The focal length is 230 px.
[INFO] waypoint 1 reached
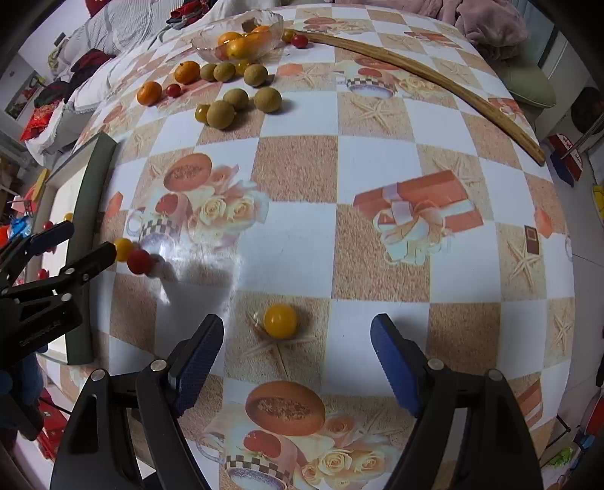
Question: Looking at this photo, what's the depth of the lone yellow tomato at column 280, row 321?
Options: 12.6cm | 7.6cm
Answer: 12.6cm

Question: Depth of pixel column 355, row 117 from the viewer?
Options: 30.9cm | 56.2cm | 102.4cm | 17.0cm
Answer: 17.0cm

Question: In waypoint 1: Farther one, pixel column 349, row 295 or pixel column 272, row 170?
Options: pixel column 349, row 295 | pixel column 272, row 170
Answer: pixel column 272, row 170

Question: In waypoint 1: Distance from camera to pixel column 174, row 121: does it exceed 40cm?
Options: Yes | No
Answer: No

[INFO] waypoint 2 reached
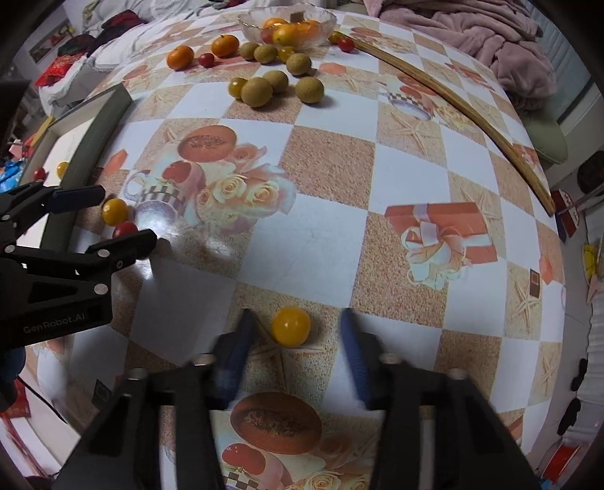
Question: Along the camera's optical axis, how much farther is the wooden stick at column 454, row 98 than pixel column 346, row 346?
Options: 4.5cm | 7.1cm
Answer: 7.1cm

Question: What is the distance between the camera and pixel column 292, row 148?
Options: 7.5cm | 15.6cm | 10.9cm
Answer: 15.6cm

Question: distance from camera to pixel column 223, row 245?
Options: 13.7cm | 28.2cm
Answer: 13.7cm

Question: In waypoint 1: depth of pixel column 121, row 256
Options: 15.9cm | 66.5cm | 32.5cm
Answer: 15.9cm

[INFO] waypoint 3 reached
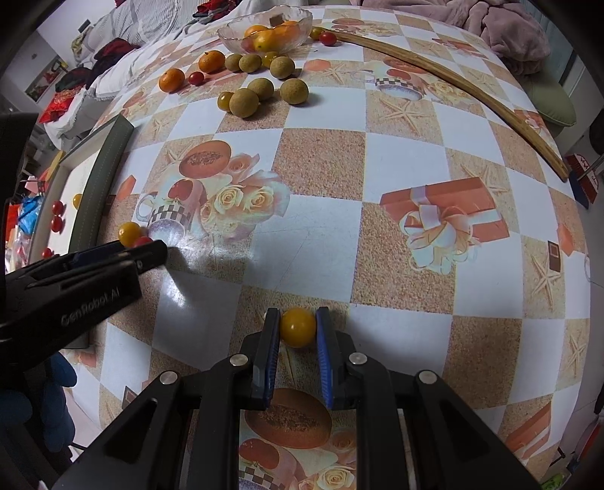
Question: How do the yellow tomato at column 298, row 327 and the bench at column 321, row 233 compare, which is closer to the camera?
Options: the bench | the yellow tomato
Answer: the yellow tomato

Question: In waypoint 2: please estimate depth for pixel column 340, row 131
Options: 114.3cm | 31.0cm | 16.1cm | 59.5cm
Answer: 16.1cm

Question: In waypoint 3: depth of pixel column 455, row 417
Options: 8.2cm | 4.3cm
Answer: 4.3cm

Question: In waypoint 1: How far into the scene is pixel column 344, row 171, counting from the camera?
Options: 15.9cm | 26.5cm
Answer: 15.9cm

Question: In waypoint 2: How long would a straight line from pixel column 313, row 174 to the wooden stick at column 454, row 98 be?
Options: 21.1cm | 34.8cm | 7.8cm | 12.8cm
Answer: 21.1cm

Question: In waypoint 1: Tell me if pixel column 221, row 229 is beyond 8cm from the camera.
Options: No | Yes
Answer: Yes

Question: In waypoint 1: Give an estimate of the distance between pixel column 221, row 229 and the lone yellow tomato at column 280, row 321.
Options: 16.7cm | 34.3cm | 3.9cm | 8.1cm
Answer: 8.1cm

